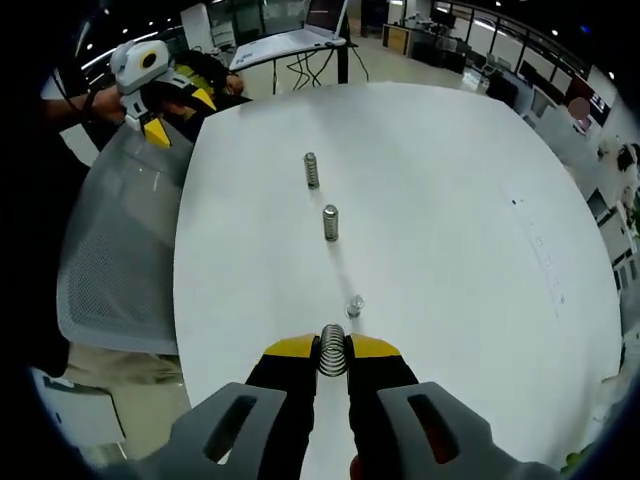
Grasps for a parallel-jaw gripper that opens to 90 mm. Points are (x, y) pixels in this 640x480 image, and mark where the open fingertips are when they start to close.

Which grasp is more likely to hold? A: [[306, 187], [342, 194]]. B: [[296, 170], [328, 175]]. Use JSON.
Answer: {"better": "B", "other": "misses"}

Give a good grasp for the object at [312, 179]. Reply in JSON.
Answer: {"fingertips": [[289, 174], [334, 171]]}

